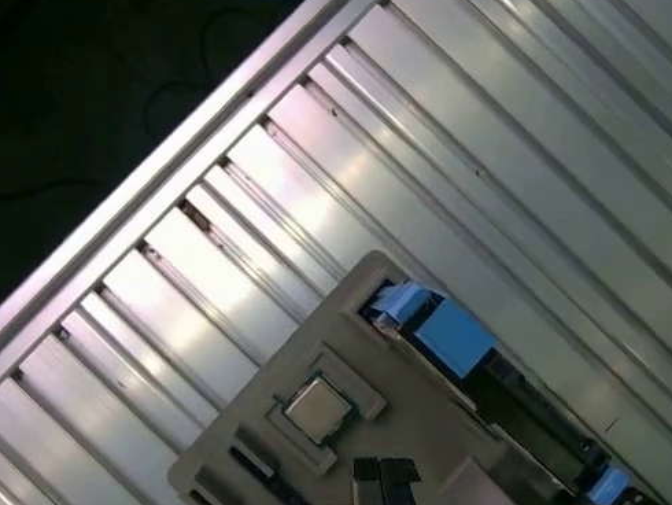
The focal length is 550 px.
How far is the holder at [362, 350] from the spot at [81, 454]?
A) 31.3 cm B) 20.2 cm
B) 20.2 cm
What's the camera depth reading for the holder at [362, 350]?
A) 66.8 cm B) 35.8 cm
B) 35.8 cm
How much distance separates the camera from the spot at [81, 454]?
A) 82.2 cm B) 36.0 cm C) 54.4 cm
B) 36.0 cm
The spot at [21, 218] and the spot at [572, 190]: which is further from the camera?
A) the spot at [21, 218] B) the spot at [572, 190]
A) the spot at [21, 218]
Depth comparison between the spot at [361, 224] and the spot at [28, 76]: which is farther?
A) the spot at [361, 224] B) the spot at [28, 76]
B) the spot at [28, 76]
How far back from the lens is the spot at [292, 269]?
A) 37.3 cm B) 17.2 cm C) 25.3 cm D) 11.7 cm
A) 37.3 cm
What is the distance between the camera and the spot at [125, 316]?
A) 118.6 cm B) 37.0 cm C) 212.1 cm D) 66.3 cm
B) 37.0 cm
